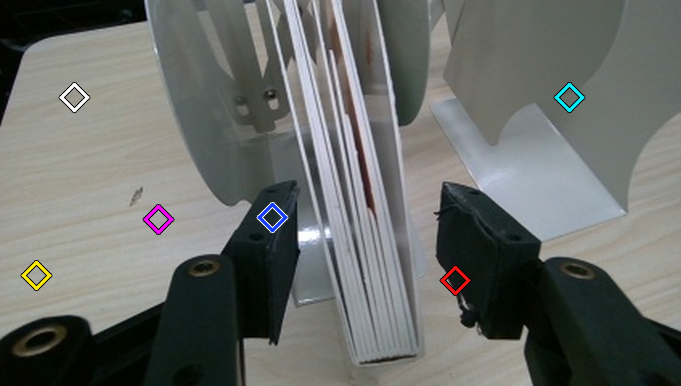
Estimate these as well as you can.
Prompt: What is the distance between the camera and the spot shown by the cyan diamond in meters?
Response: 0.254

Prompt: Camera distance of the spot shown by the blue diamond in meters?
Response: 0.085

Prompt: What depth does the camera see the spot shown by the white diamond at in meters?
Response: 0.302

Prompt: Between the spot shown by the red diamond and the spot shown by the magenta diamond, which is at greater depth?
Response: spot shown by the magenta diamond

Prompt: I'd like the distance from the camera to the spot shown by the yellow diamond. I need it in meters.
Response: 0.218

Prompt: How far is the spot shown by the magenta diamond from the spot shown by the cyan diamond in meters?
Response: 0.307

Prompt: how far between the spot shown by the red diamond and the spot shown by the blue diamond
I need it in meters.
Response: 0.053

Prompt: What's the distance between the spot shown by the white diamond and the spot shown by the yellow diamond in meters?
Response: 0.165

